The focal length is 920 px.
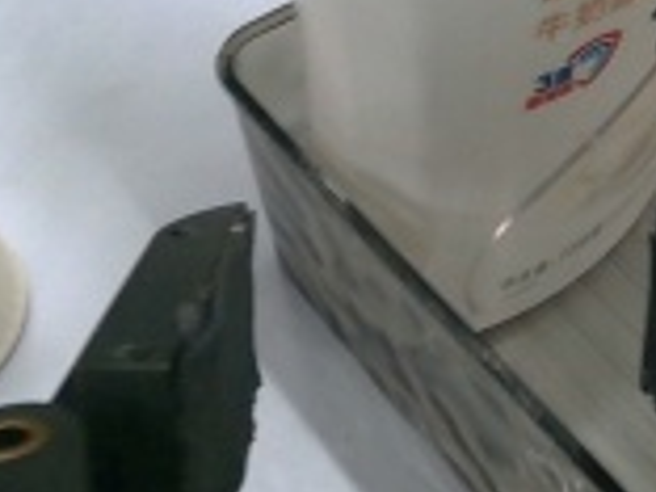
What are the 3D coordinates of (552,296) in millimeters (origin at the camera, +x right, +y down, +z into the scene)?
(58, 13, 231)

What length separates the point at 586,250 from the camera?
209mm

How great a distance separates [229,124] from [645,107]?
0.132 m

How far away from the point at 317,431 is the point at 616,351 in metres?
0.076

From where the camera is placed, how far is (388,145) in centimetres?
15.8

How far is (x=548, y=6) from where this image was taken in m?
0.131

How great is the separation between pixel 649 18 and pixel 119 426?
0.375 ft

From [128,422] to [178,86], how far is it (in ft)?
0.710

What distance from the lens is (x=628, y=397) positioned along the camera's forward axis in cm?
21.7

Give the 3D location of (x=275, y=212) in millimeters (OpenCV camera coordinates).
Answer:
(-12, -8, 212)

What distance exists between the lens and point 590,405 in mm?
217

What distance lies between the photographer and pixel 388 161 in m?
0.161

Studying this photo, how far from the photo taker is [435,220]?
170mm

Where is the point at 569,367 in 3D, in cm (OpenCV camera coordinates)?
(5.9, 3.0, 22.2)

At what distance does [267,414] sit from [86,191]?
0.087 meters

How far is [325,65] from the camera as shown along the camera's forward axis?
0.508 feet

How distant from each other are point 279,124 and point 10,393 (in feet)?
0.346

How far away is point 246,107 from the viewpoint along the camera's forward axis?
0.173 metres
